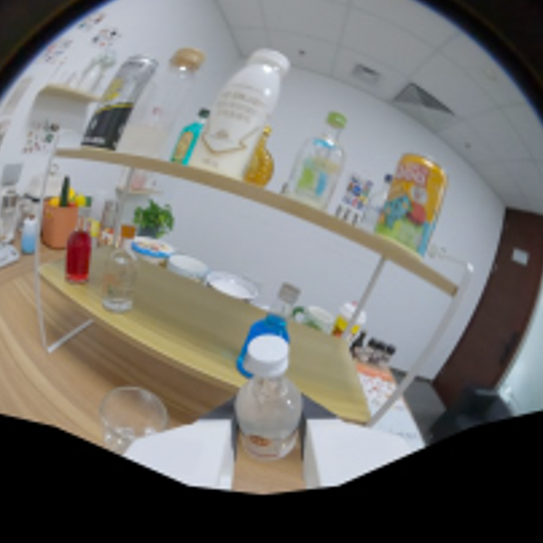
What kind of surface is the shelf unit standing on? A light wooden tabletop
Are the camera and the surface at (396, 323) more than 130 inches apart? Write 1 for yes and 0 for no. 0
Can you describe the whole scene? A gripper holds a clear bottle in front of a two-level wooden shelf with a white metal frame. Various bottles and cans stand on the shelf, and an empty glass is on the table nearby. Behind it are white walls, more items on a counter, and a dark brown door to the right.
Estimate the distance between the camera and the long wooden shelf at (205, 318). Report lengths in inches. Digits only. 11.5
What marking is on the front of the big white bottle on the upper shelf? It has a pale printed design with lines of text and a shape like a downward-pointing arrow.
